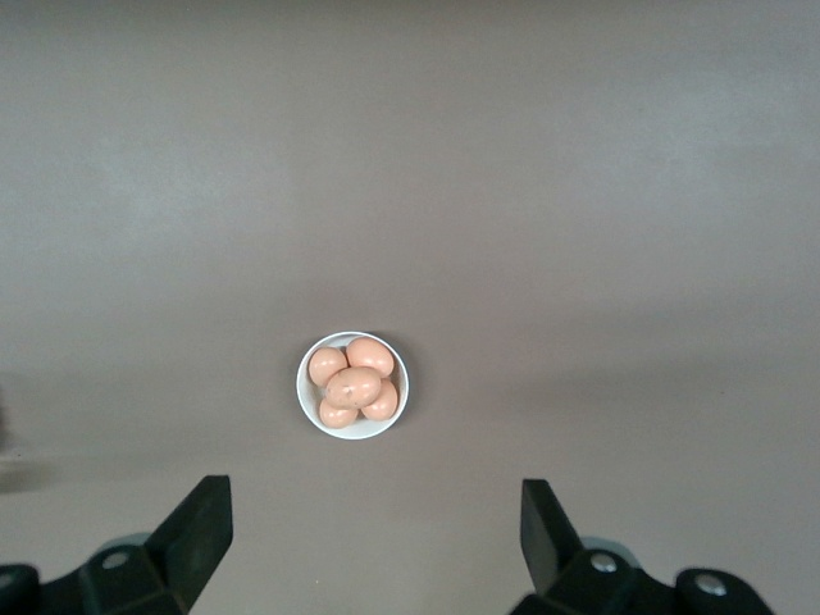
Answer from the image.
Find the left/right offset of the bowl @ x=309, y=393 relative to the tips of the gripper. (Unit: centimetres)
From here, 9.7 cm left.
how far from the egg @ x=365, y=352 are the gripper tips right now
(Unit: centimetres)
35.5 cm from the fingertips.
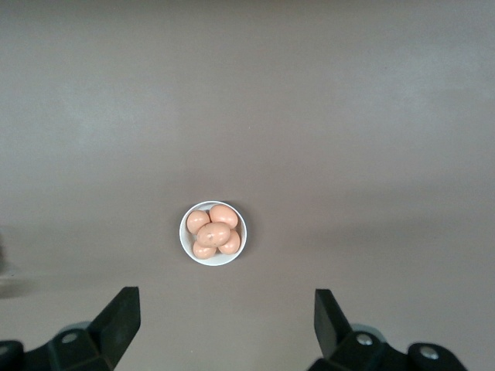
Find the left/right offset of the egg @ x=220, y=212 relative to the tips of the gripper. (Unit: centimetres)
From here, 3.5 cm left.
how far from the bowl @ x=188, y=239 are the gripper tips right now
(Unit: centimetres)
38.7 cm from the fingertips.
